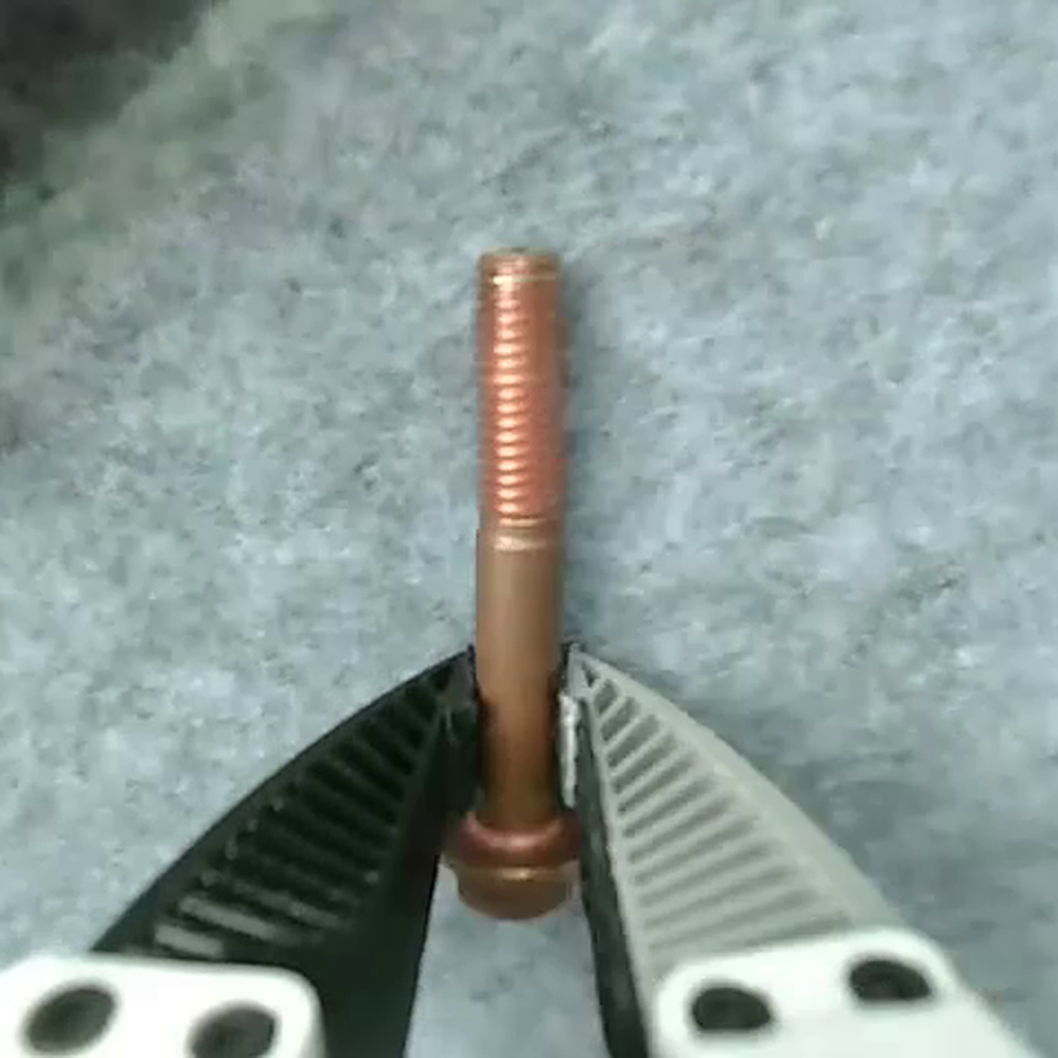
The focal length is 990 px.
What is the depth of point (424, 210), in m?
0.104
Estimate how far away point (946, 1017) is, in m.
0.071
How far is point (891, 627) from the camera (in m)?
0.119
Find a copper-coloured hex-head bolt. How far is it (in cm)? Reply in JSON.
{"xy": [514, 847], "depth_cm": 11.8}
